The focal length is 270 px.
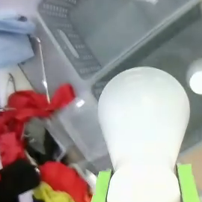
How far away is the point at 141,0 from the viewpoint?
599 mm

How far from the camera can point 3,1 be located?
1945 mm

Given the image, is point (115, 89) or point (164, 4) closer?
point (115, 89)

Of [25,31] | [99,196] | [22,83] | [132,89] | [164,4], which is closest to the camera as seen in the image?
[99,196]

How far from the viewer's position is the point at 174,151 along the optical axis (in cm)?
14.9

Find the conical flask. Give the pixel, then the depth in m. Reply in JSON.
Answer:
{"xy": [143, 109], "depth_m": 0.178}

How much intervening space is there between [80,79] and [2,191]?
1041 millimetres

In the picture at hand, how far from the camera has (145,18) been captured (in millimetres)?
612

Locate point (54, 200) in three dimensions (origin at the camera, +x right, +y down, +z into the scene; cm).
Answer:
(-30.5, 63.2, 163.6)

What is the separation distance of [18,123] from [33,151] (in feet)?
0.74

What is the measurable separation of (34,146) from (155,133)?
1702mm

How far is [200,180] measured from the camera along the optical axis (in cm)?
62.9

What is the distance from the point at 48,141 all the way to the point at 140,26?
1.26 m

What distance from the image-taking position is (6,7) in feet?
6.37

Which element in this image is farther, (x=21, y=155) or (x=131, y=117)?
(x=21, y=155)

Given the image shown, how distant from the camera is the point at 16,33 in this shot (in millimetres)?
1582

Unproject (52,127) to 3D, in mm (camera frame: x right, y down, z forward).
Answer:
(-324, 173, 1766)

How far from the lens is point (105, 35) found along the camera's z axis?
25.99 inches
